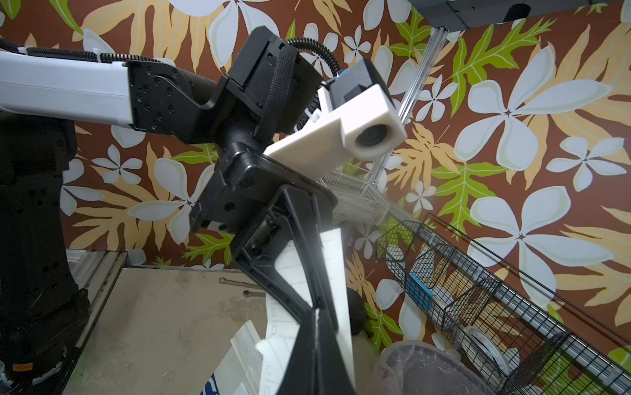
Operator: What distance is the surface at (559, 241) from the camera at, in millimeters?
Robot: 421 millimeters
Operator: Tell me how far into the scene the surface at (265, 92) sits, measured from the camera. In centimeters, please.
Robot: 19.0 centimeters
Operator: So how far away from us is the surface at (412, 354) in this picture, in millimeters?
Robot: 377 millimeters
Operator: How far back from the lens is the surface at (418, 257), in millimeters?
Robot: 659 millimeters
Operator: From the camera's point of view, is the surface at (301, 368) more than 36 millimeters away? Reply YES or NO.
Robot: YES
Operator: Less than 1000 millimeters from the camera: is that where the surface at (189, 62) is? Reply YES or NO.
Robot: YES
